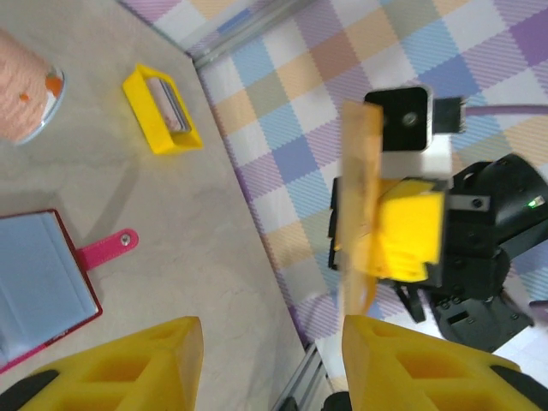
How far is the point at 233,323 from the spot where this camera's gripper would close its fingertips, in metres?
0.425

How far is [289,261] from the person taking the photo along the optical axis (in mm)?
786

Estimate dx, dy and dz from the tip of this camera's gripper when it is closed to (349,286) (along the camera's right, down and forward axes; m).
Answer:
(0.027, -0.008, 0.022)

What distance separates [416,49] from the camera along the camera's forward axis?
2.338 feet

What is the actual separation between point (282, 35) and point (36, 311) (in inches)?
30.89

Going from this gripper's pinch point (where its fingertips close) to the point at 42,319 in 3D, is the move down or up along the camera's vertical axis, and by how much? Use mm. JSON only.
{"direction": "down", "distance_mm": 48}

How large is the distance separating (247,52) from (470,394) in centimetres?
89.8

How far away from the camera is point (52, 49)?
386 millimetres

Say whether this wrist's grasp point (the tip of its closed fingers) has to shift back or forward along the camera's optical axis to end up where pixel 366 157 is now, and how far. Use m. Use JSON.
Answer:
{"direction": "forward", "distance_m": 0.032}

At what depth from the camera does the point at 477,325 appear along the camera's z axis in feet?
0.890

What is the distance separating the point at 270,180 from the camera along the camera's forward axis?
0.811 metres

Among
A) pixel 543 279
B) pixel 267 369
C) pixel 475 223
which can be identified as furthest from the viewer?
pixel 543 279

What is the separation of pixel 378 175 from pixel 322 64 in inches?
27.93

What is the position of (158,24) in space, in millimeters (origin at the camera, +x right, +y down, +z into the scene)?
(-237, -391, 715)

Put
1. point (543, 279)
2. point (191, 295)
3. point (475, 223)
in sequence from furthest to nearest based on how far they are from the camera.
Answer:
point (543, 279)
point (191, 295)
point (475, 223)

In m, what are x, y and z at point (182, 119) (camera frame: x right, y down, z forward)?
(-0.137, -0.138, 0.531)

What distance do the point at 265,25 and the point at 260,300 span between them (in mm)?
641

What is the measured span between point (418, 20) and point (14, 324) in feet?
2.762

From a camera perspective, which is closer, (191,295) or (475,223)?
(475,223)

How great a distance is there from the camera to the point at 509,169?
25.6 centimetres

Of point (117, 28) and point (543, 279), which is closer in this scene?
point (117, 28)

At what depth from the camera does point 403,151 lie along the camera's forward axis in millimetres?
220

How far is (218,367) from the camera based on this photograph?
0.419 m

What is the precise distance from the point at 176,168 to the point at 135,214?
150mm

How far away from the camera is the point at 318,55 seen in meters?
0.784

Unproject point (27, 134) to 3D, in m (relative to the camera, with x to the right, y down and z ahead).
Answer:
(-0.189, -0.057, 0.260)
